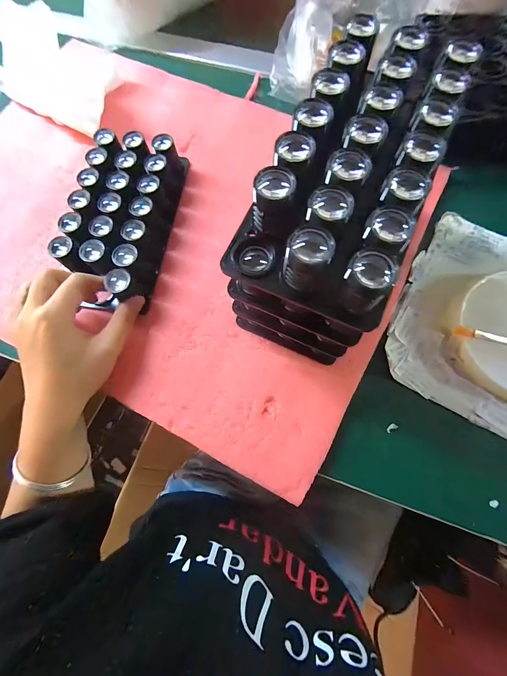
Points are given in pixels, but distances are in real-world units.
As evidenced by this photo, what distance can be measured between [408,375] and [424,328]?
0.050 m

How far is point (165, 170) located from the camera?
11.38 inches

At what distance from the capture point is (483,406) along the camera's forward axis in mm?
249

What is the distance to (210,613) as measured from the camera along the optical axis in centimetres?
22.2

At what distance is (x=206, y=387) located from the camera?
256 mm

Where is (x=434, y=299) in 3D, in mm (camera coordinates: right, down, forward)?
(179, -38, 278)

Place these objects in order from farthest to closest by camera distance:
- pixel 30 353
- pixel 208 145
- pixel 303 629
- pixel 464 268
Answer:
pixel 208 145 → pixel 464 268 → pixel 303 629 → pixel 30 353

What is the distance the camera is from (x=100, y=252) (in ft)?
0.852

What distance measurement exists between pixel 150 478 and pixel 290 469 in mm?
528

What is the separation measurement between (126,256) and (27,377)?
129 mm

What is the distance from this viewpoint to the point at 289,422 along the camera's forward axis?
24.5cm

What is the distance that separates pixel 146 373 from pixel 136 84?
370 mm

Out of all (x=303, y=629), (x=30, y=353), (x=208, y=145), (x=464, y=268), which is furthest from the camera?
(x=208, y=145)

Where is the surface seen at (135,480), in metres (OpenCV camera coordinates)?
(-0.265, 0.321, 0.631)

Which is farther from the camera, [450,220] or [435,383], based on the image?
[450,220]

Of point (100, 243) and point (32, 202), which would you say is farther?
point (32, 202)

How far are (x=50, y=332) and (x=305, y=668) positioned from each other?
330mm

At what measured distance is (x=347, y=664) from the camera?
221mm

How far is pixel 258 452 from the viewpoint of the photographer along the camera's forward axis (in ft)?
0.781

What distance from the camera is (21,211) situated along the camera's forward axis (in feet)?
1.007

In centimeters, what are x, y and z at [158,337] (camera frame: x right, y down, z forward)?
(-9.2, -0.1, 27.2)

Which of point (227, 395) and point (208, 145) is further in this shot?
point (208, 145)

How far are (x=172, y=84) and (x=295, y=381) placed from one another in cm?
40.2
